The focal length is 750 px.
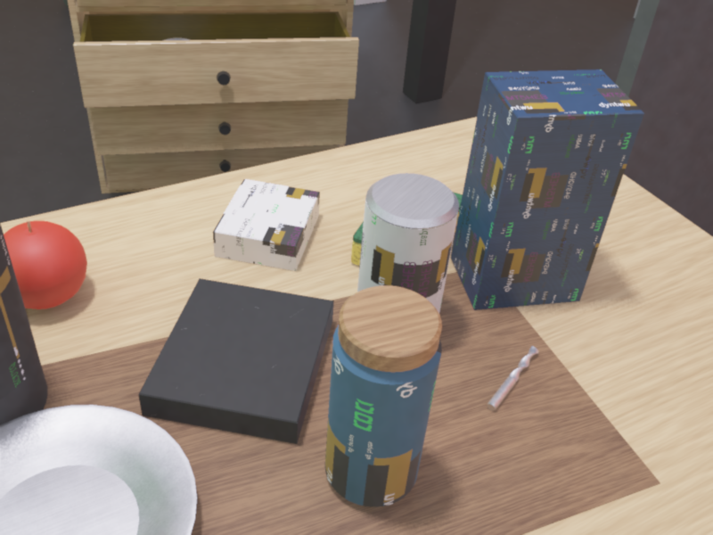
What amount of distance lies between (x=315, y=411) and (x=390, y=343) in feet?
0.524

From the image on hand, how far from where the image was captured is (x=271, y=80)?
1516mm

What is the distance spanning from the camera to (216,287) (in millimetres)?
590

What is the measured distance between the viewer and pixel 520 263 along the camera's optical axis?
59.9cm

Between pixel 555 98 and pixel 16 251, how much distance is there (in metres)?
0.405

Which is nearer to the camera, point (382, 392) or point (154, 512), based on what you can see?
point (382, 392)

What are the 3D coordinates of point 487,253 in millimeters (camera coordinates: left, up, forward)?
(-102, 11, 586)

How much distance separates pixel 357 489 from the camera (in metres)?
0.460

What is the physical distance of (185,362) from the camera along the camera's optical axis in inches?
20.77

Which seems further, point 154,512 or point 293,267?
point 293,267

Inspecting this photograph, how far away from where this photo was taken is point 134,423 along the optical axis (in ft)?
1.605

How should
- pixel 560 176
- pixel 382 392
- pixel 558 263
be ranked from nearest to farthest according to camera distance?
pixel 382 392 → pixel 560 176 → pixel 558 263

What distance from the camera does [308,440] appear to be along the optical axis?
51.2 cm

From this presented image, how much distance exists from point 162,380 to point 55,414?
70 mm

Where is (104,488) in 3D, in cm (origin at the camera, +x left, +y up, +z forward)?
(15.6, -13.7, 46.9)

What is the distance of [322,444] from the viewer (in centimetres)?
51.0

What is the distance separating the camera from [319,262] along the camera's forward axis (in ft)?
2.166

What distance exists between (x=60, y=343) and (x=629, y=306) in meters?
0.462

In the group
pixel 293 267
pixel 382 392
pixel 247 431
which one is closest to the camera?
pixel 382 392

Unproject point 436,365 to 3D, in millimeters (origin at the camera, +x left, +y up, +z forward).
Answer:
(-43, -53, 410)

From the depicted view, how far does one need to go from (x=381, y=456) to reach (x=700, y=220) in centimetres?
142.6

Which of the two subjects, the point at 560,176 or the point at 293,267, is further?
the point at 293,267

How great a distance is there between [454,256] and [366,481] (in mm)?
264
